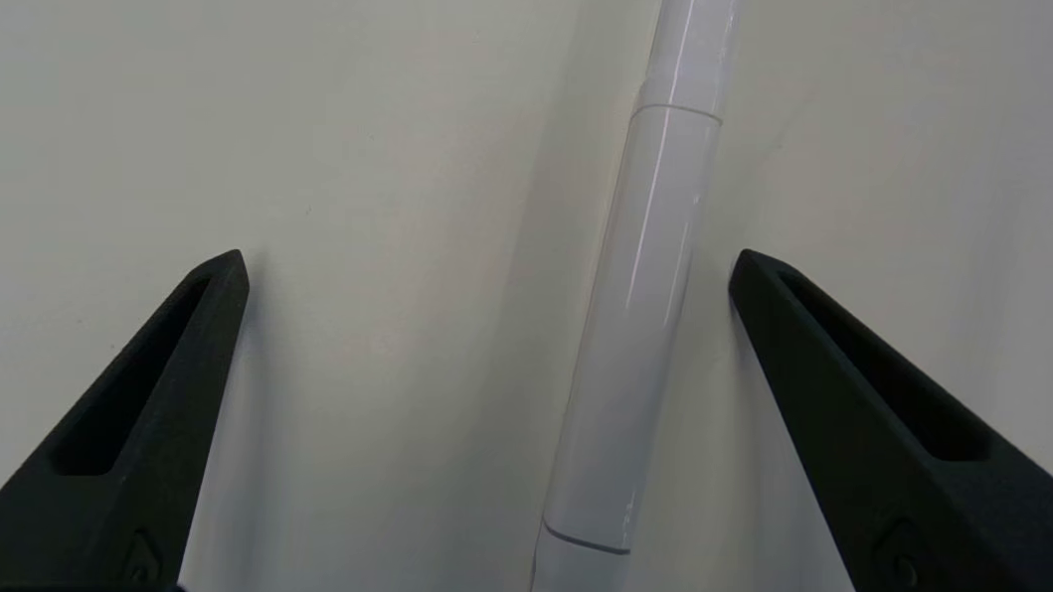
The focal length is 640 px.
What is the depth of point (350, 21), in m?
0.138
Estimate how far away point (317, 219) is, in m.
0.136
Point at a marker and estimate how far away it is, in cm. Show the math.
Position in the image: (649, 281)
Edge pixels: (595, 275), (684, 294)
Span in pixels = √((684 − 595)² + (294 − 275)²) = 91 px
Real span ≈ 1.6 cm
Depth = focal length × real span ÷ span in pixels = 640 × 1.6 ÷ 91 = 11.3 cm
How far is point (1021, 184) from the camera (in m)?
0.127
